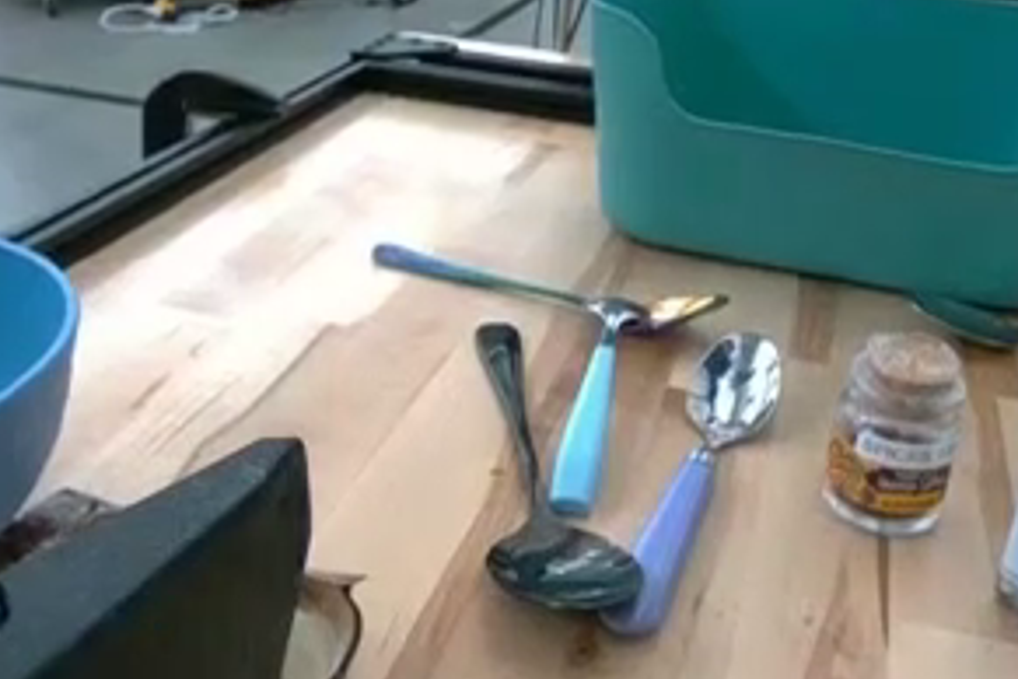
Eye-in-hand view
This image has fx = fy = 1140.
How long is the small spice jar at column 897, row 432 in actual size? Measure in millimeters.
65 millimeters.
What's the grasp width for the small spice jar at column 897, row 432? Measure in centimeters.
3.9 centimeters.
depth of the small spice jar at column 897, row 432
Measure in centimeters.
35.7 centimeters.
